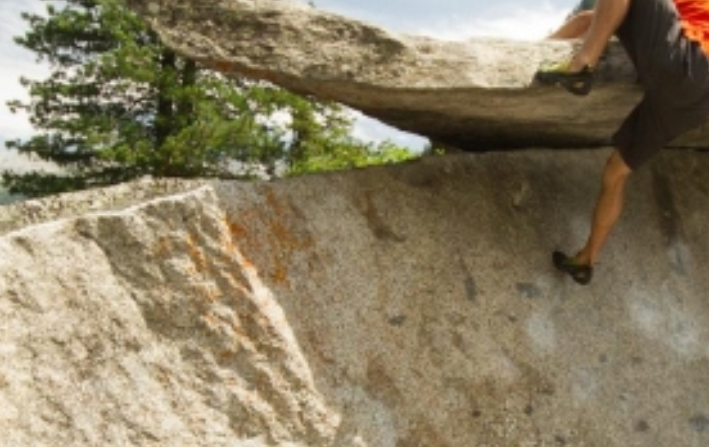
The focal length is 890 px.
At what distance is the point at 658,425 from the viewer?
22.1 ft

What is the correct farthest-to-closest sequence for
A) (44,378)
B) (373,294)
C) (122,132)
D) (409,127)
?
(122,132) → (409,127) → (373,294) → (44,378)

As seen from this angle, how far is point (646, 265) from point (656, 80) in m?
2.00

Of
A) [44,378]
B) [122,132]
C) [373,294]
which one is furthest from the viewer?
[122,132]

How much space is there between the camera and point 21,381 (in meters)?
5.34

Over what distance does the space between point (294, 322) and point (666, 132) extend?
309 centimetres

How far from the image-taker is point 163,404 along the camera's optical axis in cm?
558

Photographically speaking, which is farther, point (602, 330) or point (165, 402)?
point (602, 330)

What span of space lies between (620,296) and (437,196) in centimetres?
179

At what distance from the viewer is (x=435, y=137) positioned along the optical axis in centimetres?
805

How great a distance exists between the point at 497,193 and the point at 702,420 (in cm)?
253

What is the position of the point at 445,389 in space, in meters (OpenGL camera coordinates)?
(0.66, -1.20, -6.31)

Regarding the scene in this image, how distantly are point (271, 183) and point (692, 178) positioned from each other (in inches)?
166

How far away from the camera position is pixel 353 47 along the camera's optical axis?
21.2ft

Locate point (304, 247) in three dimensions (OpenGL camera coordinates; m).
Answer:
(-0.34, -0.18, -6.39)

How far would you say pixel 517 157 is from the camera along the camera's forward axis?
25.0 ft

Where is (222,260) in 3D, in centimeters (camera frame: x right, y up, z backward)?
(-86, -26, -602)

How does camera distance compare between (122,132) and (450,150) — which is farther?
(122,132)

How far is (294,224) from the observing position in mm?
6424

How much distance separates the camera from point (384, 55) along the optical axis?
21.2 feet

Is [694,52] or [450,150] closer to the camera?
[694,52]

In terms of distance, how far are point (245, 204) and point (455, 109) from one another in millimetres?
1830

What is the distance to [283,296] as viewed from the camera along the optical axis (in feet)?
20.2
